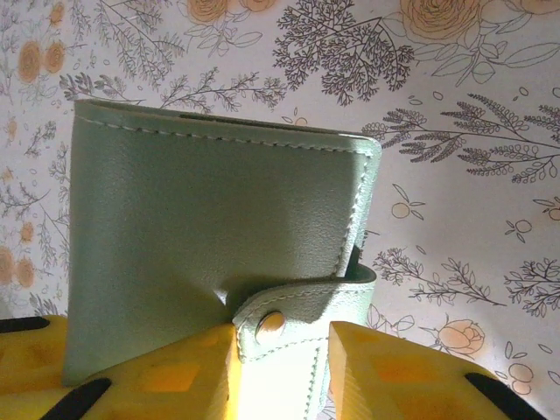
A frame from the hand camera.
### Report the depth value at the spot at pixel (159, 325).
8.1 cm

### Compute the depth of the spot at pixel (29, 366) in camera coordinates.
8.9 cm

### Is the gap between the camera and the spot at pixel (357, 239) smaller than 4.1 cm?
no

### i need the depth for the spot at pixel (150, 99)
25.0 cm

### depth of the spot at pixel (97, 152)
6.7 cm

